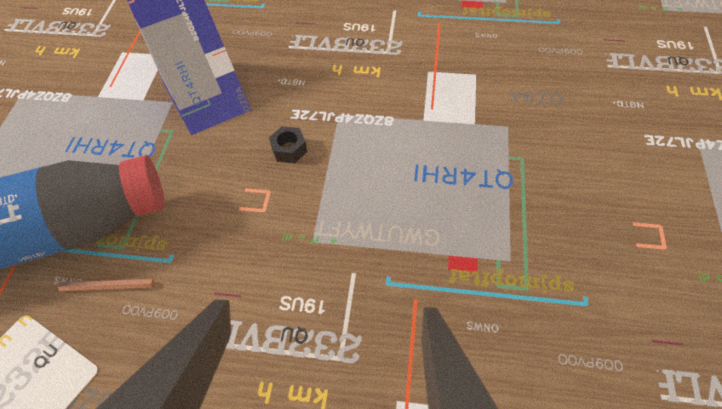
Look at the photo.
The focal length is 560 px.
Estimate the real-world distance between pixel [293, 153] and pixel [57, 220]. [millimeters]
125 mm
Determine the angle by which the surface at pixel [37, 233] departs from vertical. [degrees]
24 deg
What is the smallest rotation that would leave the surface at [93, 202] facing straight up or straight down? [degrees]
50 deg
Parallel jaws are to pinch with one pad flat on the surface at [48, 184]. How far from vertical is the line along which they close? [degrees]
8 deg
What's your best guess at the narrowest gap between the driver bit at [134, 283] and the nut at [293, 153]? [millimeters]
96 mm
